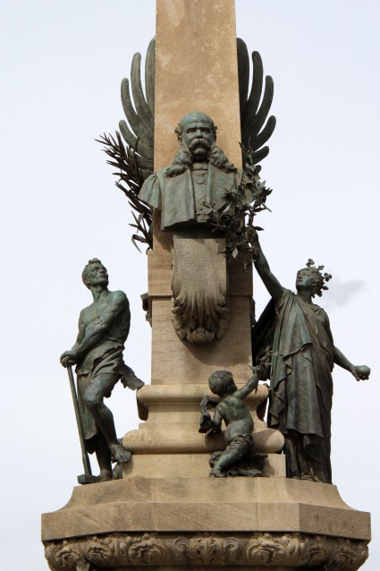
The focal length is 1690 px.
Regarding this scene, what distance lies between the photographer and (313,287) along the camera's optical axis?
750 inches

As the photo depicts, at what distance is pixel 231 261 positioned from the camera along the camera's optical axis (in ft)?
61.1

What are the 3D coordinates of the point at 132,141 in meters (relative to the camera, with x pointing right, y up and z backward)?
(-0.67, 1.69, -19.82)

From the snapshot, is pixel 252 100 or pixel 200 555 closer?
pixel 200 555

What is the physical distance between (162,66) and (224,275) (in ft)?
9.06

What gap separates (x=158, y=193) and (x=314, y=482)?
11.9 feet

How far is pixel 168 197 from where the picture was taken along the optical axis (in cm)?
1854

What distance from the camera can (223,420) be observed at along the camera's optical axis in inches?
699

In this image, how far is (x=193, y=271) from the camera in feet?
59.7

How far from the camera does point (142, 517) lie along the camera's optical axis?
1694 cm

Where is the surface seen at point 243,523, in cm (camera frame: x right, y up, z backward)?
(54, -238, -1691)

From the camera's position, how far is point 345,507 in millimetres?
17739

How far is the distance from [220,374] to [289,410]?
1142mm

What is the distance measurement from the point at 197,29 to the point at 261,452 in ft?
16.7

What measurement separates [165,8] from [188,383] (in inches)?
177

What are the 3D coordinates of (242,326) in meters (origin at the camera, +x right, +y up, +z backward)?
(0.58, -0.45, -18.65)

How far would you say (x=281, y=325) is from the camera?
18.8 metres

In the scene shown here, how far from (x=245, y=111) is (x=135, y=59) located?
4.74 feet

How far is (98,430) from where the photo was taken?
60.2 feet

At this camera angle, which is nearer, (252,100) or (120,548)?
(120,548)
